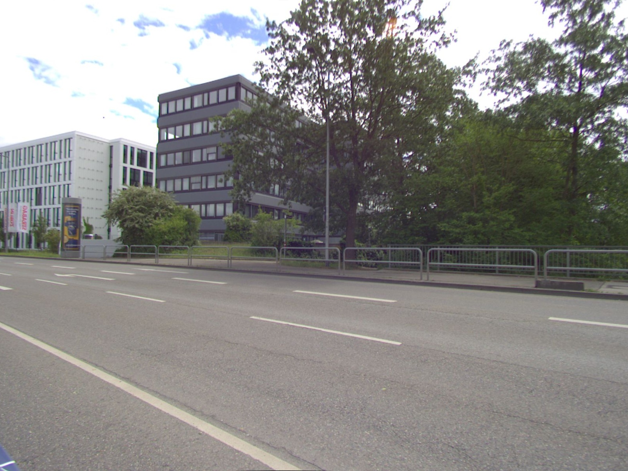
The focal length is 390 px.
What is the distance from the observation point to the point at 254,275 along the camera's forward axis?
640 inches

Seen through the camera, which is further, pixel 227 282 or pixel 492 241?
pixel 492 241

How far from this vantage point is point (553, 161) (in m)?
22.3

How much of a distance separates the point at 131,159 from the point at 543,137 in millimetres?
60934

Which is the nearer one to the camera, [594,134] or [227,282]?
[227,282]

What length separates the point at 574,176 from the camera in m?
19.4

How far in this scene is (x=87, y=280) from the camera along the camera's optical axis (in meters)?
14.2

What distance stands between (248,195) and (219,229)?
81.6ft

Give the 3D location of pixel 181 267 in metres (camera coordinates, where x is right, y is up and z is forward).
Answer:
(-6.87, -1.60, 19.82)

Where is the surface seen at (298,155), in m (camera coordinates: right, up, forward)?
(-0.94, 4.75, 23.79)

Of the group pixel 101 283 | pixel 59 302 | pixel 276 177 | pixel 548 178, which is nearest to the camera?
pixel 59 302

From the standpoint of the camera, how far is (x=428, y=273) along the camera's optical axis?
15522 millimetres

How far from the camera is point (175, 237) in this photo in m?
28.0

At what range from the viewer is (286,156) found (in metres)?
20.8

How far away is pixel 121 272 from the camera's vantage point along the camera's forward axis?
17.4 metres

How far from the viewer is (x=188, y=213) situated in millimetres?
29907

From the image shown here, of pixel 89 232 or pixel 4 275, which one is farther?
pixel 89 232

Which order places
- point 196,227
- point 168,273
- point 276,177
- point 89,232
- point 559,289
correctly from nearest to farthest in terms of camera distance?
1. point 559,289
2. point 168,273
3. point 276,177
4. point 196,227
5. point 89,232

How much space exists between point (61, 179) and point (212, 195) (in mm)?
31109

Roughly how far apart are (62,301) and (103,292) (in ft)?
5.20

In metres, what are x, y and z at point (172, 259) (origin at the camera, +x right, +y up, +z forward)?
(-9.71, -1.60, 26.10)

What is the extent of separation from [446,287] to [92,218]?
6289 cm

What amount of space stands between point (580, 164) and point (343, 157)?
10.6 metres
